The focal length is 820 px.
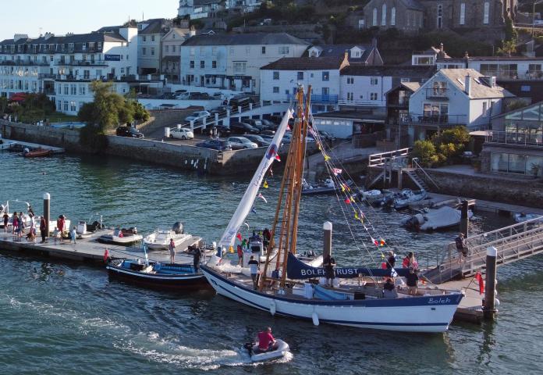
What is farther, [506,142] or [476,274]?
[506,142]

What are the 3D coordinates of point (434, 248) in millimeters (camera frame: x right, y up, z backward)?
(8770, -3302, -43969)

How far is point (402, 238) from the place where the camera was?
46.4 meters

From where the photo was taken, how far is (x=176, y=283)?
1431 inches

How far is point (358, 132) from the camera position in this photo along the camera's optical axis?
257ft

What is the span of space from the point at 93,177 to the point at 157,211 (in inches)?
674

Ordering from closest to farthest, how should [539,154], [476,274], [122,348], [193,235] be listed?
[122,348], [476,274], [193,235], [539,154]

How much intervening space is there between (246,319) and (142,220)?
62.5ft

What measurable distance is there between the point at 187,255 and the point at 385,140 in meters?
35.9

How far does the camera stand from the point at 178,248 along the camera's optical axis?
41688 millimetres

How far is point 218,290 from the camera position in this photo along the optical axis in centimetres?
3531

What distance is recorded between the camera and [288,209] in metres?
33.7

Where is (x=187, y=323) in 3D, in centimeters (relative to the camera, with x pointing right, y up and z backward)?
(-334, -538, -3244)

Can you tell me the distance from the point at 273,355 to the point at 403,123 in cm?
4461

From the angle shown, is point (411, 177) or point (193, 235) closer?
point (193, 235)

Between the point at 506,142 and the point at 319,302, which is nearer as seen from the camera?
the point at 319,302

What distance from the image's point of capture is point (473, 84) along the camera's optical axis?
68750mm

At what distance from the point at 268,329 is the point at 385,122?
49.5 metres

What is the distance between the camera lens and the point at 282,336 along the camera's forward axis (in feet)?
102

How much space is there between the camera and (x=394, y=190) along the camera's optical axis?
5934 cm

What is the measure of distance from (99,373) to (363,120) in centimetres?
5359

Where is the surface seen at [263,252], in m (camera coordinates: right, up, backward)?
(-0.39, -3.11, -38.88)

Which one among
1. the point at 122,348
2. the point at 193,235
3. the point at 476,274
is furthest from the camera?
the point at 193,235
